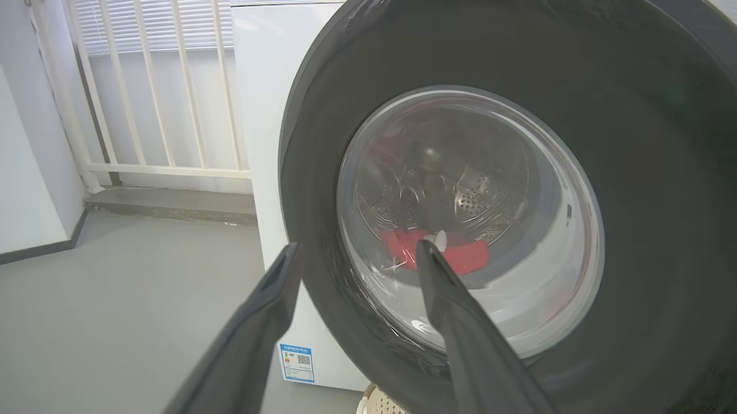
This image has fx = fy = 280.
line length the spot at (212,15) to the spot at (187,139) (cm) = 56
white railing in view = 1
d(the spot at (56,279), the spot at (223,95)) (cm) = 95
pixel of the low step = (173,201)
